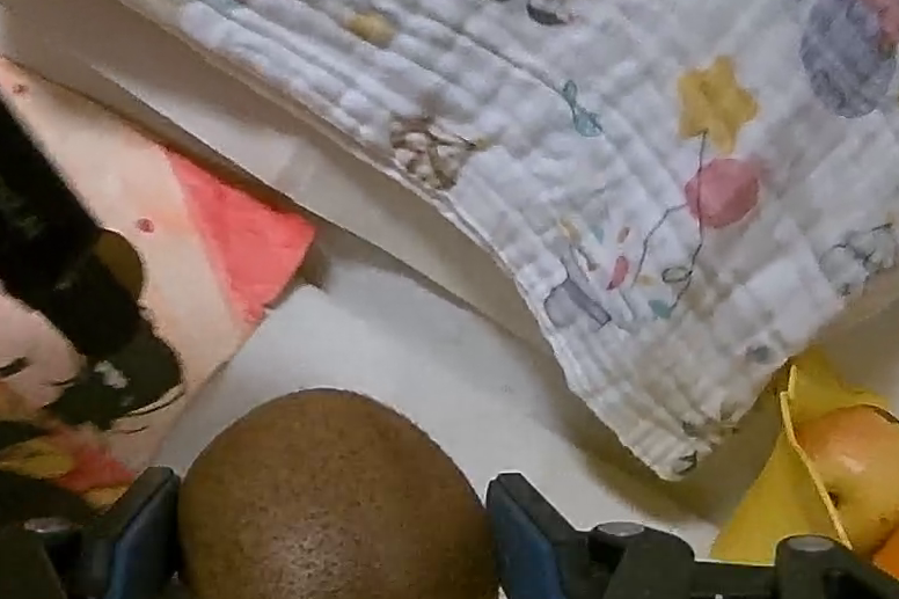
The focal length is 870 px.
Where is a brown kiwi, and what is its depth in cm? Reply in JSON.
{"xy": [336, 543], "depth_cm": 11.7}
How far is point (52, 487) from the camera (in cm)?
22.1
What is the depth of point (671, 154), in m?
0.27
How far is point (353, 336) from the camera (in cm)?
35.4
